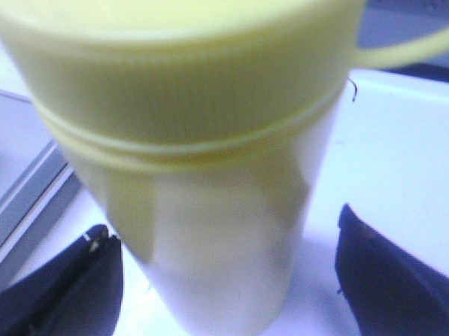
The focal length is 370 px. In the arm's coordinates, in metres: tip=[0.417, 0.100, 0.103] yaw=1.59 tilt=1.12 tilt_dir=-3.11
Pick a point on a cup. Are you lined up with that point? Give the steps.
Cup: at (185, 91)
Where the gripper would land, going straight down: (228, 248)
Error right in the picture: about -0.006 m
Error up in the picture: about 0.001 m
Picture right, in the arm's axes = (cos(yaw), sin(yaw)) = (cos(1.59), sin(1.59)) = (-0.019, 1.000)
Picture up, in the arm's axes = (-sin(yaw), cos(yaw)) = (-1.000, -0.019)
Move = error right * picture right + error up * picture up = -0.006 * (-0.019, 1.000) + 0.001 * (-1.000, -0.019) = (-0.001, -0.006) m
Goal = tip + move = (0.417, 0.100) + (-0.001, -0.006) = (0.416, 0.094) m
Length of the move = sqrt((-0.001)^2 + (-0.006)^2) = 0.006 m
Lined up (within 0.02 m)? 0.006 < 0.02, so yes
